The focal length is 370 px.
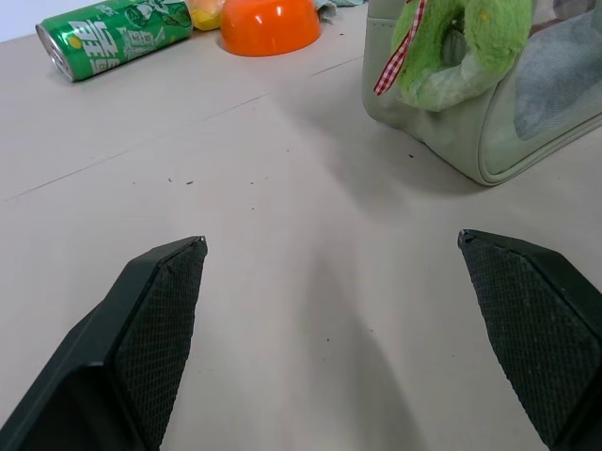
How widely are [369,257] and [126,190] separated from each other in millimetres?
157

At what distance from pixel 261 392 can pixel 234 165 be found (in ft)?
0.480

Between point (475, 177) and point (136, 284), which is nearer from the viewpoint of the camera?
point (136, 284)

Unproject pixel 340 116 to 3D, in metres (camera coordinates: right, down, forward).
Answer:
(0.027, -0.079, 0.266)

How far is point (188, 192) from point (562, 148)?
0.223 metres

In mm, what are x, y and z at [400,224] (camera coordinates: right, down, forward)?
(49, -1, 187)

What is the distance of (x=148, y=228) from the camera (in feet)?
0.668

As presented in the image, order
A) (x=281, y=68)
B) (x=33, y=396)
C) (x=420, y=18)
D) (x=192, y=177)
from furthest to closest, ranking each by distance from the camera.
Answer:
1. (x=281, y=68)
2. (x=192, y=177)
3. (x=420, y=18)
4. (x=33, y=396)

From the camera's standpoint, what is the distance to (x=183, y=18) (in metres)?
0.386

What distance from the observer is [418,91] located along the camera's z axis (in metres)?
0.169

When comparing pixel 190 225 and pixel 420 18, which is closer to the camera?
pixel 420 18

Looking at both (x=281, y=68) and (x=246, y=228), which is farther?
(x=281, y=68)

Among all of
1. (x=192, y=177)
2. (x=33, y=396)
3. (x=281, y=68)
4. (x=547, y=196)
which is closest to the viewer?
(x=33, y=396)

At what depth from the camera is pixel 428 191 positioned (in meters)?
0.202

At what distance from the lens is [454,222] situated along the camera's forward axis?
18.4cm

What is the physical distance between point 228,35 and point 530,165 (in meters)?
0.301

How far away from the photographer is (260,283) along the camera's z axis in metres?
0.169

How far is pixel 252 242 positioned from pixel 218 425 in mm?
86

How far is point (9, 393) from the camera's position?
0.142 metres

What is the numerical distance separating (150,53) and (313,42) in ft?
0.576

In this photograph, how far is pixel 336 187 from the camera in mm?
212

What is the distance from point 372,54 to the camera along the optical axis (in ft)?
0.670

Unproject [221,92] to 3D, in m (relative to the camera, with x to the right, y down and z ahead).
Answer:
(-0.069, -0.114, 0.314)
